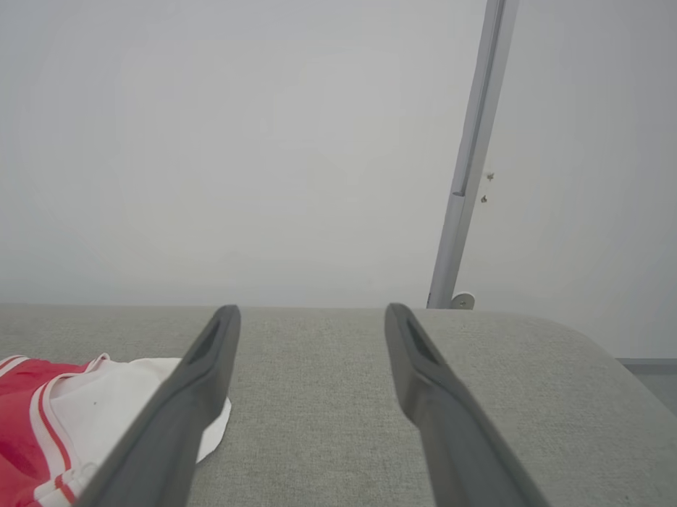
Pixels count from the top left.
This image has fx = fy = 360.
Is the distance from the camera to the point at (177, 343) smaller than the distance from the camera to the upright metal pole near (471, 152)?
yes
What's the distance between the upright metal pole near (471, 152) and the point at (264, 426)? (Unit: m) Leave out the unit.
0.470
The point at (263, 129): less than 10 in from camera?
no
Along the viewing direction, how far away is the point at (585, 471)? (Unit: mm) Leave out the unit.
258
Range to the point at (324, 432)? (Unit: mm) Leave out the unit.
262
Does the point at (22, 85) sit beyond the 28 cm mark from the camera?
yes
